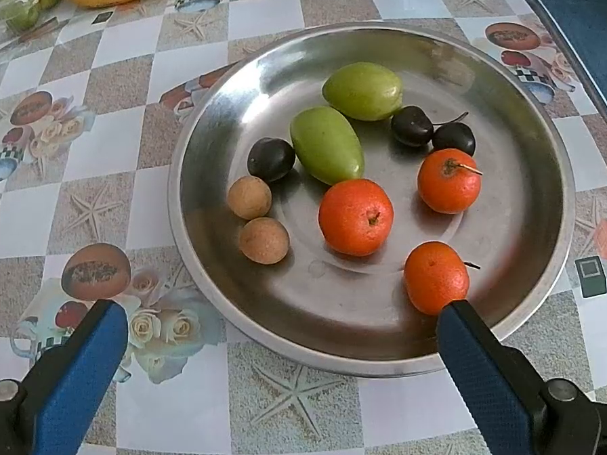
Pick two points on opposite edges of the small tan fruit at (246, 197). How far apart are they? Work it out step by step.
Actual span ≈ 2.6 cm
Edge pixels: (227, 203), (270, 191)
Apparent span = √((270 - 227)² + (203 - 191)²) = 45 px
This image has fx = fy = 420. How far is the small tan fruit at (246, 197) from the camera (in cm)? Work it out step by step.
Distance = focal length × actual span / apparent span = 420 × 2.6 / 45 = 24.3 cm
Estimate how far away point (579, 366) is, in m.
0.169
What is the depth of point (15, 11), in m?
0.398
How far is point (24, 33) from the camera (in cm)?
42.8
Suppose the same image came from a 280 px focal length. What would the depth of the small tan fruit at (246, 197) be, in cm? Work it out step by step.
Distance = focal length × actual span / apparent span = 280 × 2.6 / 45 = 16.2 cm
